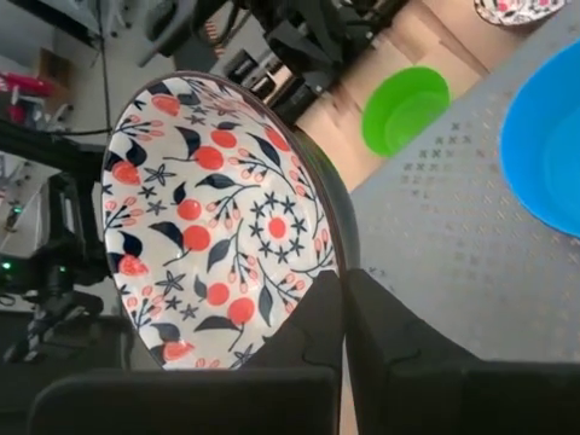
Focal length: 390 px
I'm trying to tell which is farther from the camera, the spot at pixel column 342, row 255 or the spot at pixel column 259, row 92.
the spot at pixel column 259, row 92
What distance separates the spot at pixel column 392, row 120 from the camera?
51.9 centimetres
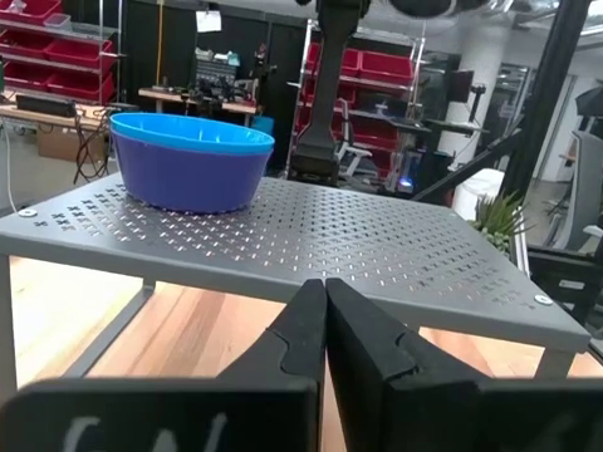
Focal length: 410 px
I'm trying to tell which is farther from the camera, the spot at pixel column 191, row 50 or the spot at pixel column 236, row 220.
the spot at pixel column 191, row 50
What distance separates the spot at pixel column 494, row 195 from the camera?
76.9 centimetres
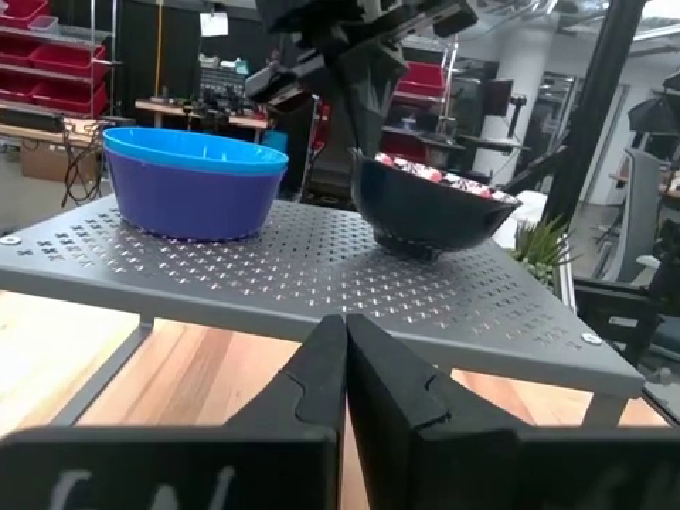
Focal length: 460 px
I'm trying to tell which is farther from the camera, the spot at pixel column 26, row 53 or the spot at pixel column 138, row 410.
the spot at pixel column 26, row 53
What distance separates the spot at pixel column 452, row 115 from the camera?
419.5 centimetres
